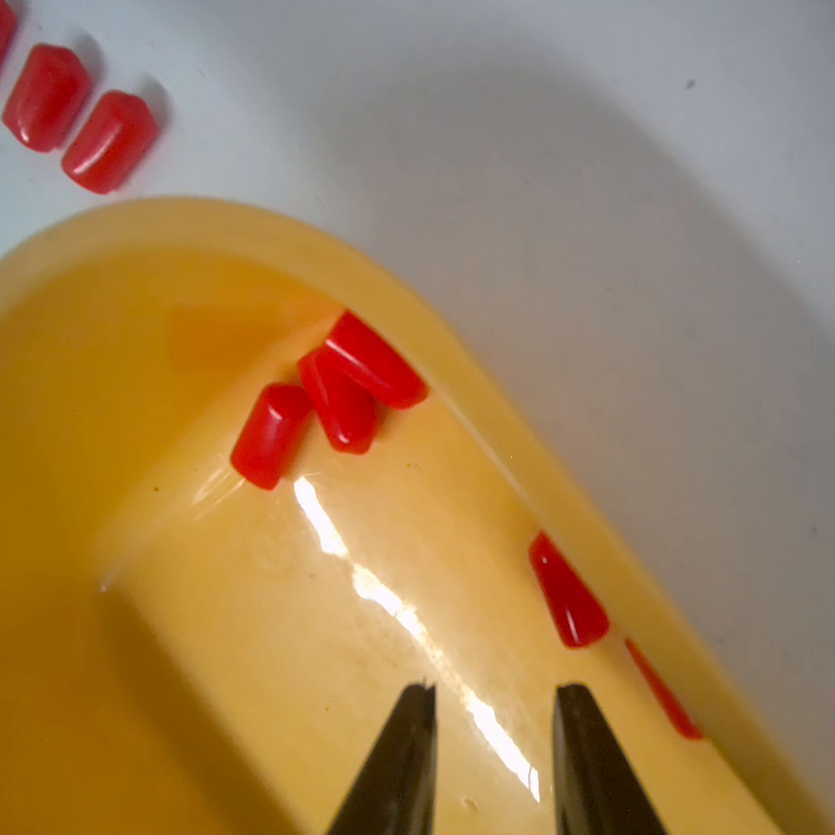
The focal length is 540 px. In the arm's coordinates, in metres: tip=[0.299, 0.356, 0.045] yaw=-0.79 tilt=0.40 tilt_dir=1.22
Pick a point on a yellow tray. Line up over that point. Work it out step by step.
Yellow tray: at (92, 720)
Going straight down, the gripper lands at: (510, 623)
Error right in the picture ≈ -0.102 m
Error up in the picture ≈ -0.025 m
Picture right, in the arm's axes = (cos(yaw), sin(yaw)) = (cos(-0.79), sin(-0.79)) = (0.704, -0.710)
Picture up, in the arm's axes = (-sin(yaw), cos(yaw)) = (0.710, 0.704)
Move = error right * picture right + error up * picture up = -0.102 * (0.704, -0.710) + (-0.025) * (0.710, 0.704) = (-0.090, 0.055) m
New position = tip + move = (0.299, 0.356) + (-0.090, 0.055) = (0.209, 0.411) m
Length of the move = sqrt((-0.090)^2 + 0.055^2) = 0.105 m
Lined up before the move (within 0.02 m)? 0.105 >= 0.02, so no
